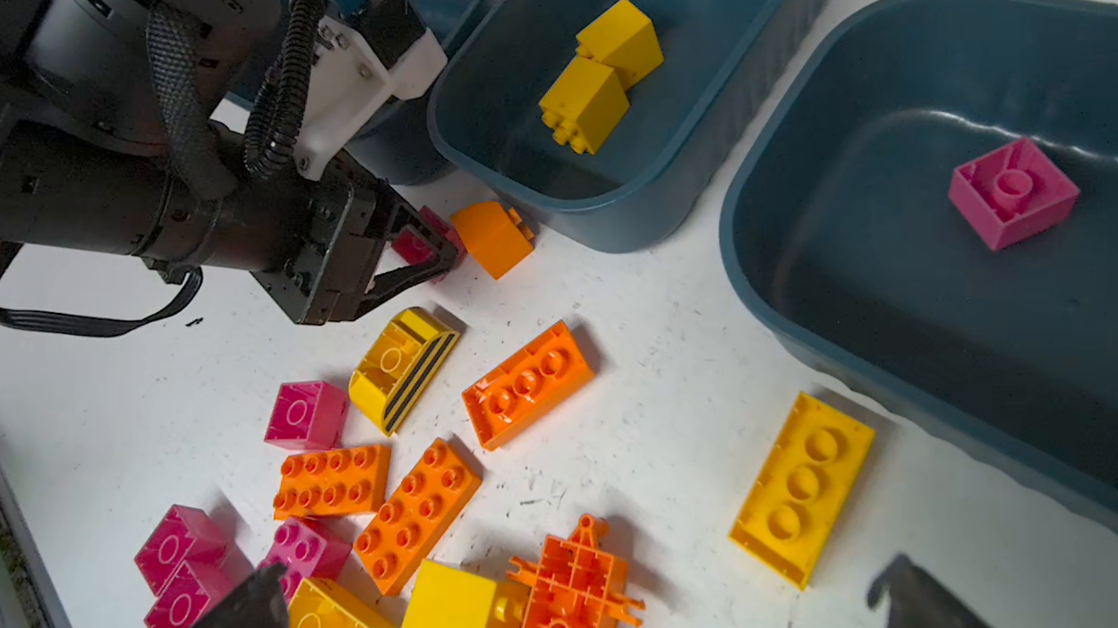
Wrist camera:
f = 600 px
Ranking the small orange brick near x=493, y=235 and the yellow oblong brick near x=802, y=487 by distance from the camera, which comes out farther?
small orange brick
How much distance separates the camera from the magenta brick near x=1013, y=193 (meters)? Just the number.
0.256
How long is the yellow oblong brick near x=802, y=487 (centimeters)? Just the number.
6.3
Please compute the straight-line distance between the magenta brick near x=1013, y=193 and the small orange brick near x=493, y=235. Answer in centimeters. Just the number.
24.5
